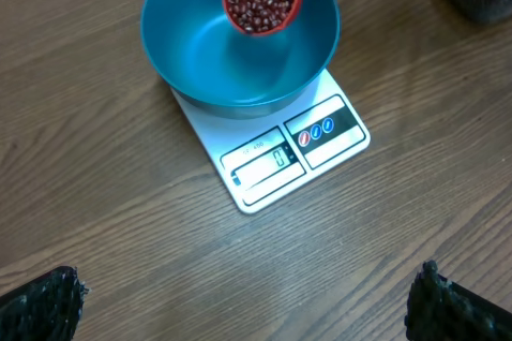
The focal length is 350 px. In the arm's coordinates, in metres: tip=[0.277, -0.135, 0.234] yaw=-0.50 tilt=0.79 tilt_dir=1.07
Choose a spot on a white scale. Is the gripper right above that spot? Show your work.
White scale: at (272, 151)
Going straight down, the gripper lands at: (247, 286)
Error right in the image ≈ 0.024 m
Error up in the image ≈ 0.125 m
Image right, in the arm's axes = (cos(yaw), sin(yaw)) = (cos(-0.50), sin(-0.50)) = (0.878, -0.479)
Image up, in the arm's axes = (-sin(yaw), cos(yaw)) = (0.479, 0.878)
Move = error right × image right + error up × image up = 0.024 × (0.878, -0.479) + 0.125 × (0.479, 0.878) = (0.081, 0.098) m
Goal = tip + move = (0.277, -0.135) + (0.081, 0.098) = (0.358, -0.037) m
Length of the move = √(0.081² + 0.098²) = 0.127 m
Lined up (within 0.02 m)? 0.127 ≥ 0.02, so no
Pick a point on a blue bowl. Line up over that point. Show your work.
Blue bowl: at (241, 73)
Going straight down, the gripper lands at: (247, 286)
Error right in the image ≈ -0.008 m
Error up in the image ≈ 0.201 m
Image right, in the arm's axes = (cos(yaw), sin(yaw)) = (cos(-0.50), sin(-0.50)) = (0.878, -0.479)
Image up, in the arm's axes = (-sin(yaw), cos(yaw)) = (0.479, 0.878)
Move = error right × image right + error up × image up = -0.008 × (0.878, -0.479) + 0.201 × (0.479, 0.878) = (0.089, 0.180) m
Goal = tip + move = (0.277, -0.135) + (0.089, 0.180) = (0.366, 0.045) m
Length of the move = √(0.089² + 0.180²) = 0.201 m
Lined up to begin with (within 0.02 m)? 0.201 ≥ 0.02, so no
